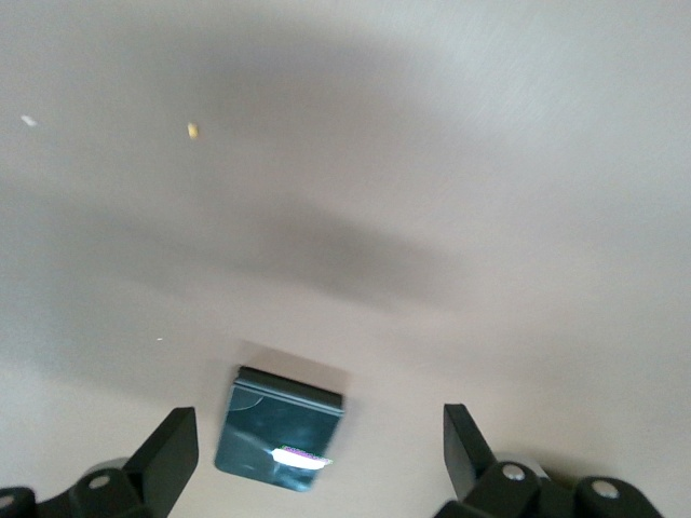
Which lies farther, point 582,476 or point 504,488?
point 582,476

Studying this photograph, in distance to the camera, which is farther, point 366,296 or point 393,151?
point 366,296

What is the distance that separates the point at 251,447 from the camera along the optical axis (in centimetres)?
27.5

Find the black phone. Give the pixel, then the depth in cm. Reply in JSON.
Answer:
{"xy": [279, 430], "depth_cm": 26.8}

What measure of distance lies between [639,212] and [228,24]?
21.2 cm

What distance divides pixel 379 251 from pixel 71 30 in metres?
0.175

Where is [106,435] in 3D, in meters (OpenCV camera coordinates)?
(-0.173, 0.125, 0.296)

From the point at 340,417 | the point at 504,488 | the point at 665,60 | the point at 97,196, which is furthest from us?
the point at 340,417

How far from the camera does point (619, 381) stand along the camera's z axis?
0.249 meters

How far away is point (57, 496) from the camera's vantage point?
0.348ft

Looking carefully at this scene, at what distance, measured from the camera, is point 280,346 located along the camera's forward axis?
0.254 meters

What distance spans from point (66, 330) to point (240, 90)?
18.8 cm

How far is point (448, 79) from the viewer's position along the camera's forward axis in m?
0.184

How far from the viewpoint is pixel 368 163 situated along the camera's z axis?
202 millimetres

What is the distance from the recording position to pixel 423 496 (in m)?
0.304

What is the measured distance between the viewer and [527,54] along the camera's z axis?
17.8 centimetres

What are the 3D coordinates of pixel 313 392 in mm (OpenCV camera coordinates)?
(-22, 83, 262)

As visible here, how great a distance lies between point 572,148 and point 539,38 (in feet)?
0.169
